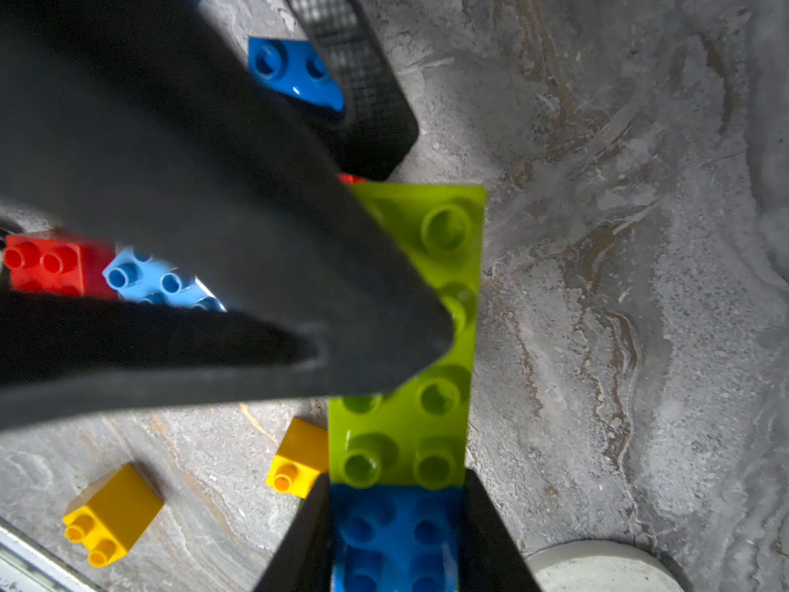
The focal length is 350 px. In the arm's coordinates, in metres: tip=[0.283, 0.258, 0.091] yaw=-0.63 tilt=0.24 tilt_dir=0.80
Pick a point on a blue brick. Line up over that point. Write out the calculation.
Blue brick: at (394, 552)
Spot straight below the gripper: (399, 494)
Offset right in the image ≈ -0.001 m
Offset up in the image ≈ -0.005 m
Image right, in the arm's axes = (cos(yaw), sin(yaw)) = (cos(-0.63), sin(-0.63)) = (0.808, -0.589)
Image up, in the arm's axes = (-sin(yaw), cos(yaw)) = (0.589, 0.808)
Move = offset right · image right + offset up · image up = -0.001 · (0.808, -0.589) + (-0.005) · (0.589, 0.808) = (-0.004, -0.003) m
New position = tip + move = (0.283, 0.258) + (-0.004, -0.003) = (0.279, 0.255) m
Distance to move = √((-0.004)² + (-0.003)²) = 0.005 m
Lined up already (within 0.02 m)? 0.005 < 0.02, so yes
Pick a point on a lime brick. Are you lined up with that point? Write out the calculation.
Lime brick: at (445, 229)
Spot straight below the gripper: (399, 494)
Offset right in the image ≈ 0.007 m
Offset up in the image ≈ 0.066 m
Image right, in the arm's axes = (cos(yaw), sin(yaw)) = (cos(-0.63), sin(-0.63)) = (0.808, -0.589)
Image up, in the arm's axes = (-sin(yaw), cos(yaw)) = (0.589, 0.808)
Move = offset right · image right + offset up · image up = 0.007 · (0.808, -0.589) + 0.066 · (0.589, 0.808) = (0.045, 0.049) m
New position = tip + move = (0.283, 0.258) + (0.045, 0.049) = (0.328, 0.307) m
Distance to move = √(0.045² + 0.049²) = 0.067 m
Lined up (within 0.02 m)? 0.067 ≥ 0.02, so no
